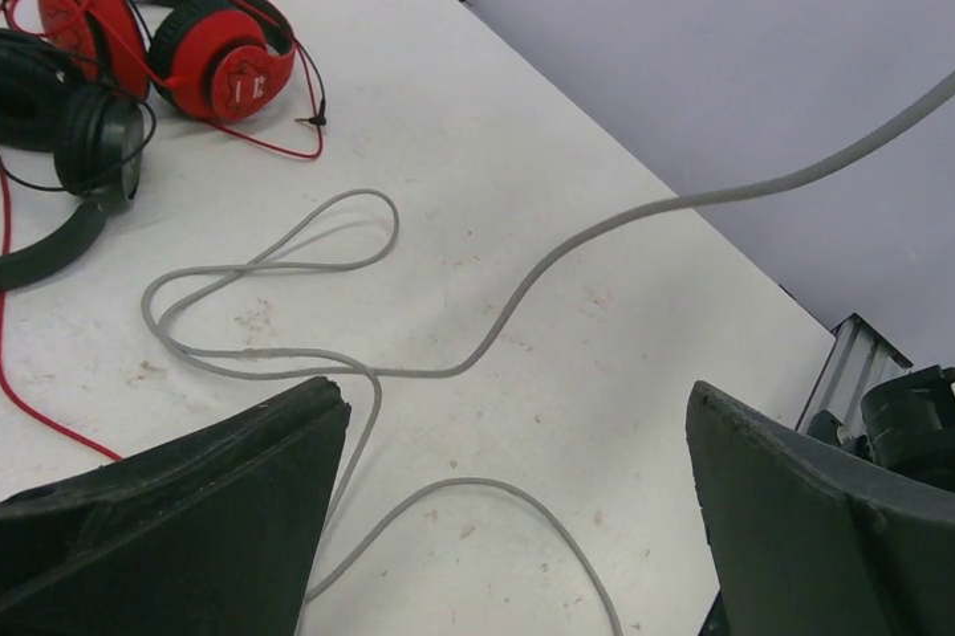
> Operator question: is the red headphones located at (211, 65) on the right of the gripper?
no
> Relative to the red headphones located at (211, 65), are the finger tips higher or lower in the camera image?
lower
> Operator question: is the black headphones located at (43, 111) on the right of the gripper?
no
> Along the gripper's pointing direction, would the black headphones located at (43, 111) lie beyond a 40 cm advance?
no
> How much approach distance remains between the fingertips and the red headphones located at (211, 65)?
approximately 31.8 cm
